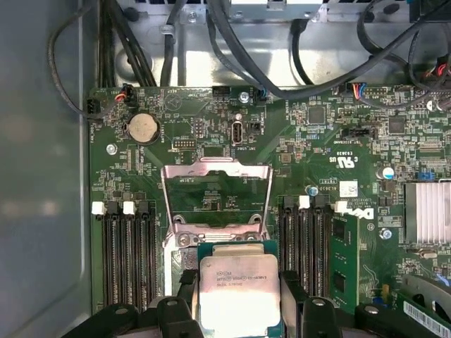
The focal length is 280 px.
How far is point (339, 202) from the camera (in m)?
0.177
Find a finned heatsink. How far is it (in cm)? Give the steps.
Position in the image: (427, 211)
Opposite edges: (427, 182), (427, 243)
Span in pixels = 243 − 182 = 61 px
Real span ≈ 4.2 cm
Distance from the camera = focal length × real span ÷ span in pixels = 280 × 4.2 ÷ 61 = 19.3 cm
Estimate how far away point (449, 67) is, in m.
0.191
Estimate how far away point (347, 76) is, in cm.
18.8
